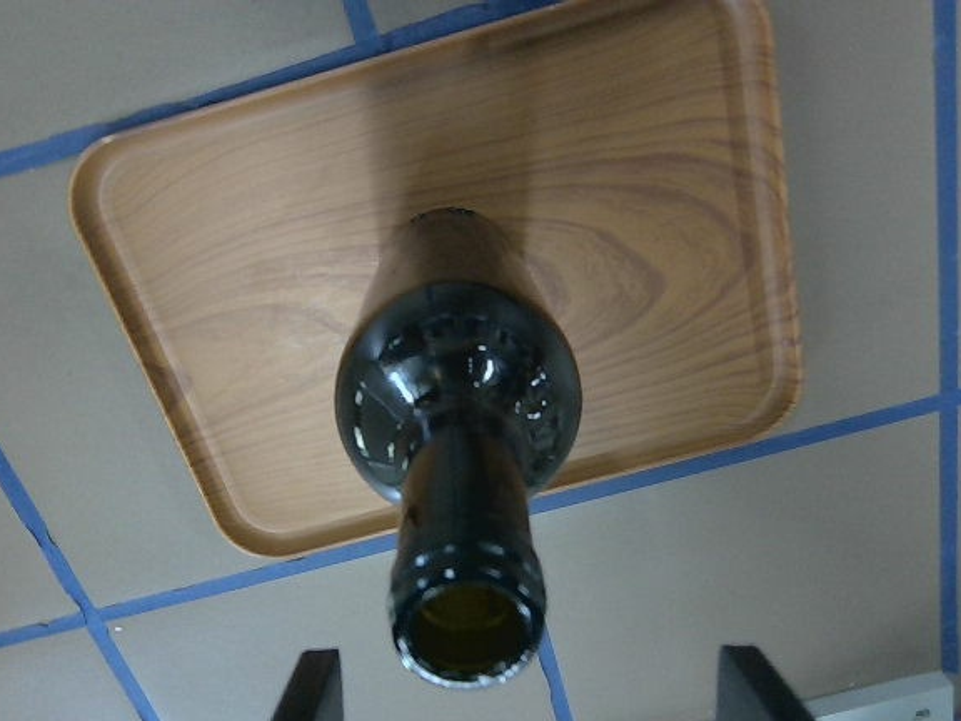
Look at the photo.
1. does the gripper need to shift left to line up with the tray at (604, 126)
No
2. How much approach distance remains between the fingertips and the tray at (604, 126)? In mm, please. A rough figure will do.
202
